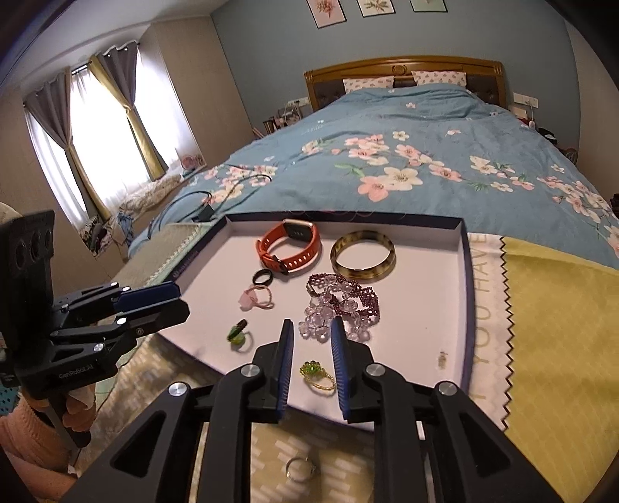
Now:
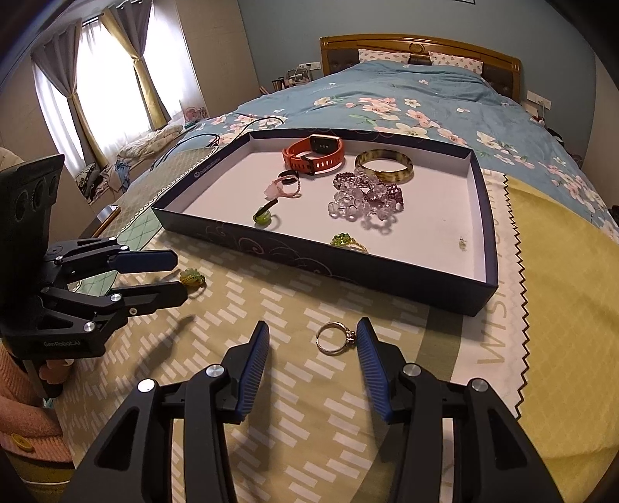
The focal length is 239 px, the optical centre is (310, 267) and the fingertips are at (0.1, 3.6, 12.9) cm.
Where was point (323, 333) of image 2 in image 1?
[292, 464]
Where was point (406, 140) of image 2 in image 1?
[386, 217]
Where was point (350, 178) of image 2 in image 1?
[324, 281]
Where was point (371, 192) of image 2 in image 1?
[344, 303]
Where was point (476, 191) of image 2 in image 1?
[464, 276]
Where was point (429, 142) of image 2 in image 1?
[412, 216]
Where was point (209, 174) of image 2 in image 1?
[188, 271]
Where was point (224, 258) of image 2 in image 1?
[206, 377]
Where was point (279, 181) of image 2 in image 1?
[251, 290]
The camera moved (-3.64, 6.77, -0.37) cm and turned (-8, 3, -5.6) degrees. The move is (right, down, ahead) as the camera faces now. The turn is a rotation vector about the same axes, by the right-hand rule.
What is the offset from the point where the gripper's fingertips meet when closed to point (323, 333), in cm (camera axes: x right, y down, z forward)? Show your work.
In image 1: (292, 464)
Lens distortion: too large to triangulate
Estimated depth ~ 13.0 cm
Right of the camera = (x - centre x) * depth / focal length = (323 - 310) * 13.0 / 239 = 0.7 cm
Down from the camera = (y - centre y) * depth / focal length = (333 - 267) * 13.0 / 239 = 3.6 cm
From the fingertips = (right, down, depth) - fingertips = (0.7, 3.6, 13.0) - (0.1, 3.6, 12.9) = (0.6, 0.0, 0.1) cm
Would the fingertips close on that exact spot? yes
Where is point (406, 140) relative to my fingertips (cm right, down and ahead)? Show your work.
In image 1: (386, 217)
Lens distortion: too large to triangulate
Estimated depth ~ 22.1 cm
Right of the camera ~ 10.5 cm
Down from the camera ~ -14.1 cm
From the fingertips = (right, down, depth) - fingertips = (10.5, -14.1, 22.1) - (0.1, 3.6, 12.9) = (10.4, -17.7, 9.2) cm
Would the fingertips close on that exact spot? no
